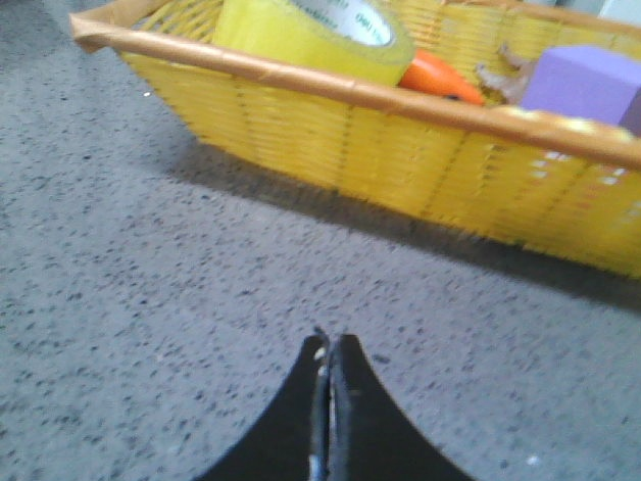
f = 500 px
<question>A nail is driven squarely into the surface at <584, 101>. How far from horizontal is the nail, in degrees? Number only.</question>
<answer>4</answer>
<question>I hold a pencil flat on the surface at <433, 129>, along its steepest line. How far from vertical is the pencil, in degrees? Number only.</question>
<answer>26</answer>
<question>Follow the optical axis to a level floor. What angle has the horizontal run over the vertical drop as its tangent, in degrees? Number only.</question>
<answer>52</answer>
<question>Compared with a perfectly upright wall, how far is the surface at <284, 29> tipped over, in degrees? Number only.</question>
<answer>19</answer>
